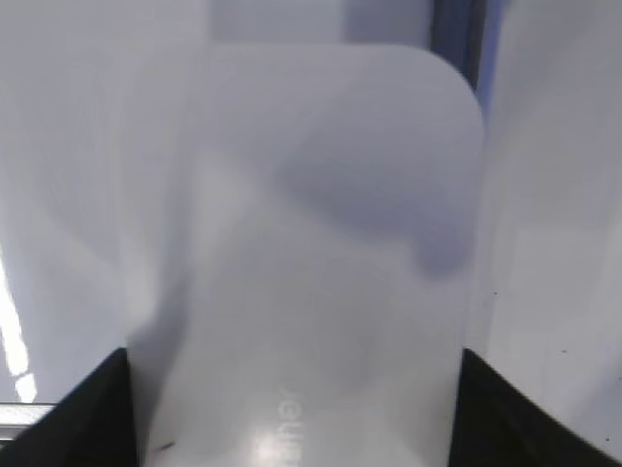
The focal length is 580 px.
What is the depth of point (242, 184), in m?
0.095
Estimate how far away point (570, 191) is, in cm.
18.9
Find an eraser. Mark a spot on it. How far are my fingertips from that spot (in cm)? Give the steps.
Where the fingertips would meet: at (290, 382), depth ≈ 12.1 cm
Eraser: at (317, 260), depth ≈ 9.8 cm
Ahead = object depth − fingertip depth = 9.8 − 12.1 = -2.3 cm
Right of the fingertips ≈ 0.5 cm
Down from the fingertips ≈ -2.6 cm
Distance = √(ahead² + right² + down²) = √((-2.3)² + 0.5² + (-2.6)²) = 3.5 cm
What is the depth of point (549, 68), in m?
0.171
